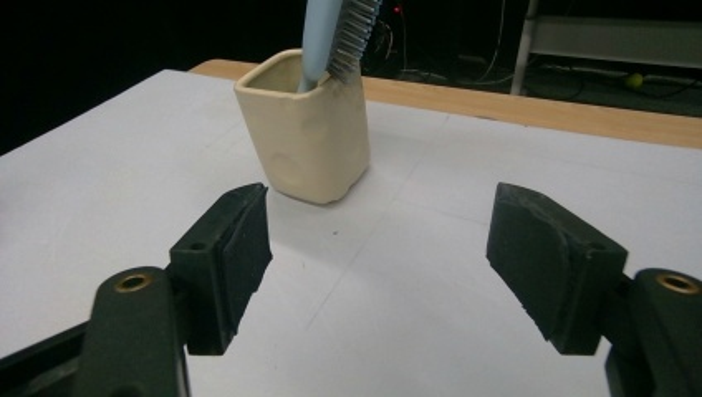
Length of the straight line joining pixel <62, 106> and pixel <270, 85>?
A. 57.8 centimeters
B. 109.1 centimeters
B
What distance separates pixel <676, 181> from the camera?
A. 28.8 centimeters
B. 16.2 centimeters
A
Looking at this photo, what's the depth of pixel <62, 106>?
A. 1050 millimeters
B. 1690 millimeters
A
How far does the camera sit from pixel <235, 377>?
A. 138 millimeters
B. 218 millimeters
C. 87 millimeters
B
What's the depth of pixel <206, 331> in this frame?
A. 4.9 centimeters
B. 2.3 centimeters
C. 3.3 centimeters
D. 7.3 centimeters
D
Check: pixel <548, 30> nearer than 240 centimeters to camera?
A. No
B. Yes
B
